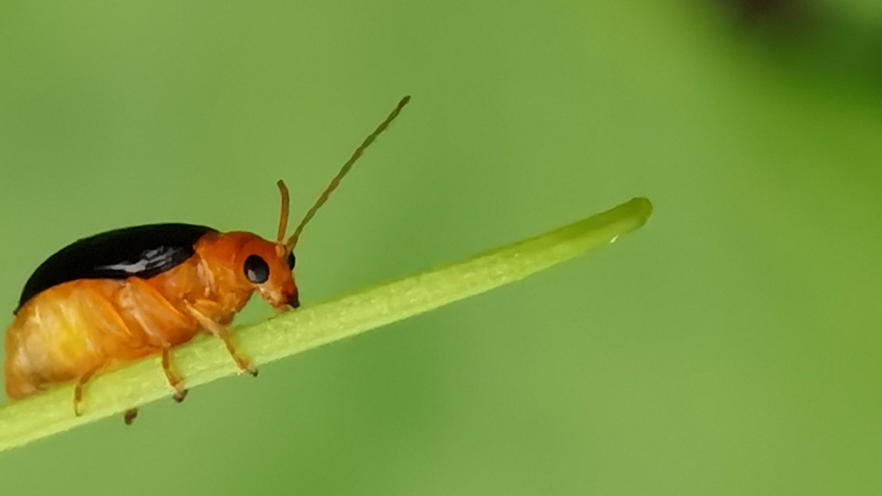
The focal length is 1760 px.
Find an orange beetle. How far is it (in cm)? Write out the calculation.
Location: (148, 295)
Opposite edges: (5, 360), (406, 102)
Apparent span = sqrt((406 - 5)^2 + (360 - 102)^2) = 477 px
Actual span: about 1.1 cm
Depth = focal length * actual span / apparent span = 1760 * 1.1 / 477 = 4.1 cm
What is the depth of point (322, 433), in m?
0.052
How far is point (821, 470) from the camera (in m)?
0.051
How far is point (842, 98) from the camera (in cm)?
5.3
